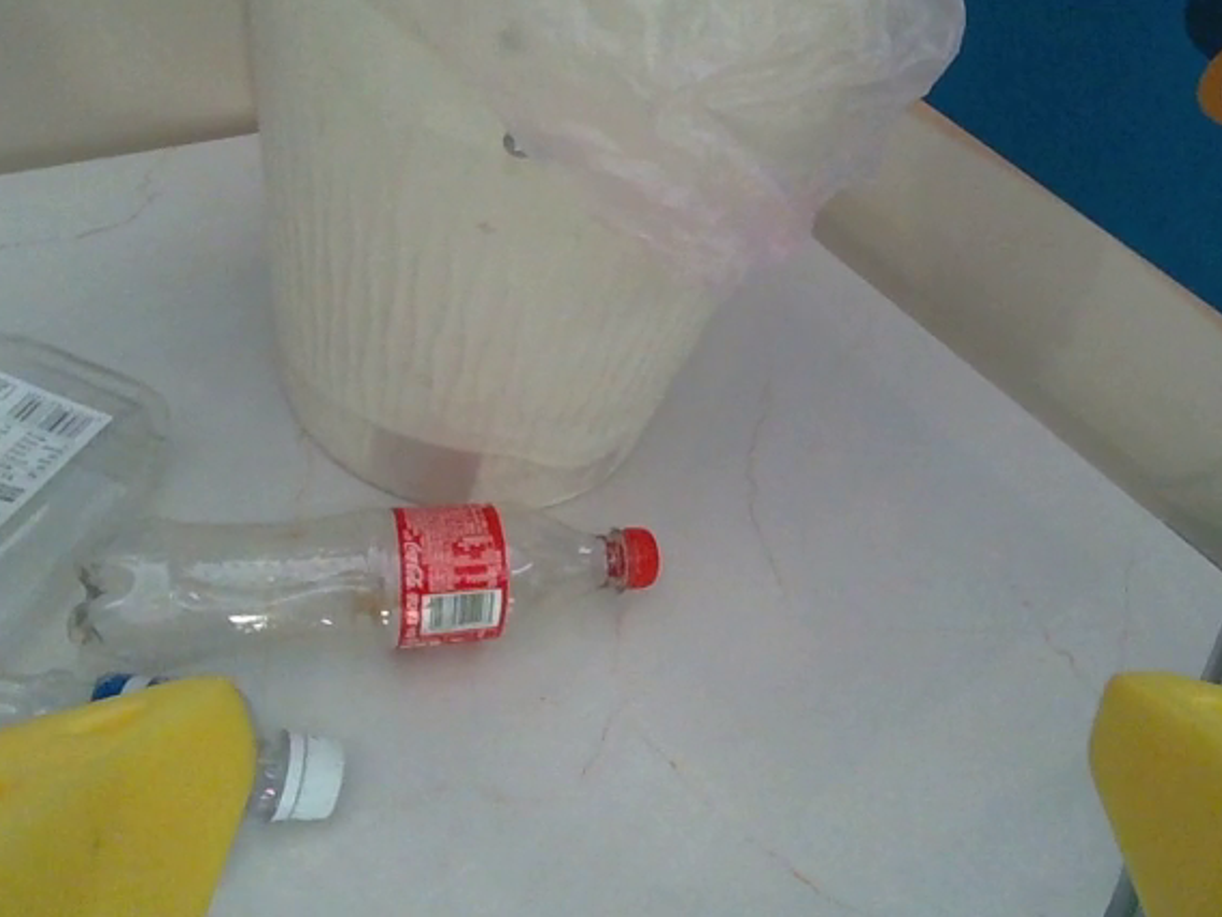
**What is wider in real life, the label or the white cap near 308,793?**
label

**I need the image direction: is the white cap near 308,793 up or down from the label in this shot?**
down

